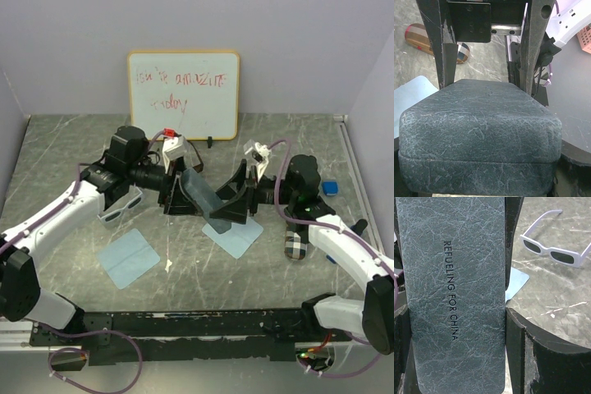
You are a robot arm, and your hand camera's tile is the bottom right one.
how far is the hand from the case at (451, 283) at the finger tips roughly 0.031 meters
